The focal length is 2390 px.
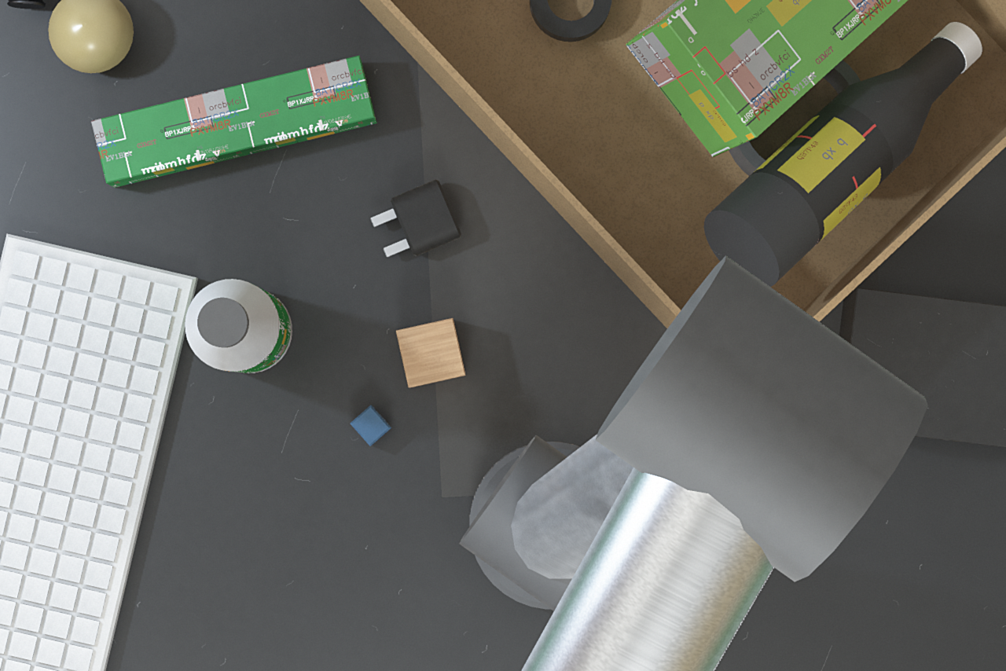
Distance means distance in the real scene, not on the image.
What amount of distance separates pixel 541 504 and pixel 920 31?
1.640 feet

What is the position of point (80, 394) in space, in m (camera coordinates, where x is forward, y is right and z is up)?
(1.591, -0.281, -0.040)

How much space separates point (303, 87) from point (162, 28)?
113 mm

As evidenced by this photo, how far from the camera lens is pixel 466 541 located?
4.908ft

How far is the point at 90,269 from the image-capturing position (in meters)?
1.593

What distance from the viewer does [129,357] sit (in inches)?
62.66

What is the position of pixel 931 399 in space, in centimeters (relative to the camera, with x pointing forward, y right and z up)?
(155.9, 28.0, -4.2)

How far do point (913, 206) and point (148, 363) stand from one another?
0.524 meters

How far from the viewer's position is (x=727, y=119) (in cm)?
148.0

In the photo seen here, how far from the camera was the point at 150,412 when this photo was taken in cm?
159.4

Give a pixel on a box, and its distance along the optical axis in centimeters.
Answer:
[233, 122], 157.8 centimeters

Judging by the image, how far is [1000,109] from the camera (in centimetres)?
161.7

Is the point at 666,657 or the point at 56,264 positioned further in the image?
the point at 56,264

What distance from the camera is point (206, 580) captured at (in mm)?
1605

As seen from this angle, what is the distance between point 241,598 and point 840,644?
1.327ft

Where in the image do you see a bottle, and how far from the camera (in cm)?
[238,327], 143.4 cm

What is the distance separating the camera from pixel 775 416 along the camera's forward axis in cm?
85.0

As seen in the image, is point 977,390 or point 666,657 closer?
point 666,657
